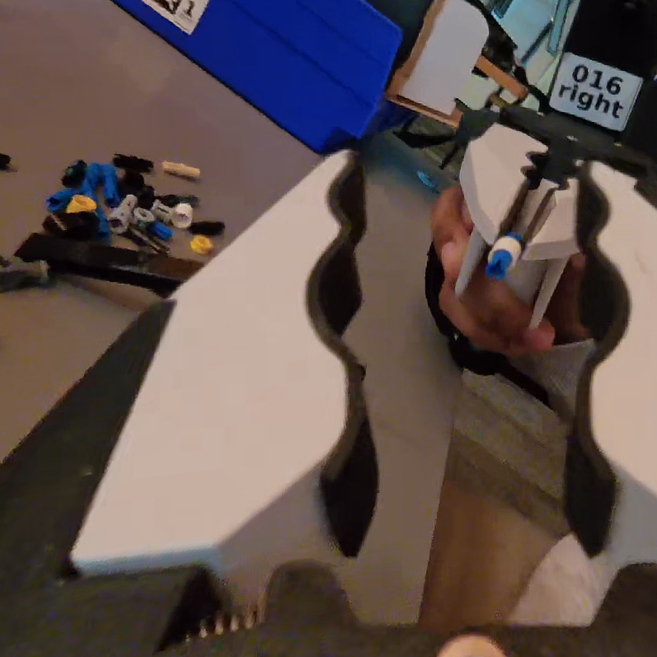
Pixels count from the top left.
Operator: From where this photo was taken, how far away is pixel (495,312)? Answer in a sentence.
Robot: The camera sees pixel (495,312) at a depth of 27.2 centimeters.
Operator: From the camera, how far is pixel (509,342)? Answer in a sentence.
Robot: Pixel (509,342) appears at a camera distance of 28.3 centimeters.
Operator: How far into the scene is pixel (102,65), counting from the camera? Answer in a sentence.
Robot: The distance from the camera to pixel (102,65) is 37.1 centimeters.
Operator: In this picture, how far from the camera is pixel (163,146)? Answer in a sentence.
Robot: From the viewpoint of this photo, pixel (163,146) is 33.4 centimeters away.
Operator: Please report the distance between the lens and pixel (585,26). Answer in a sentence.
Robot: Pixel (585,26) sits 26.5 centimeters from the camera.
Operator: Guess how far pixel (628,384) is from the lens. Answer in a sentence.
Robot: The camera's distance to pixel (628,384) comes out to 7.6 centimeters.
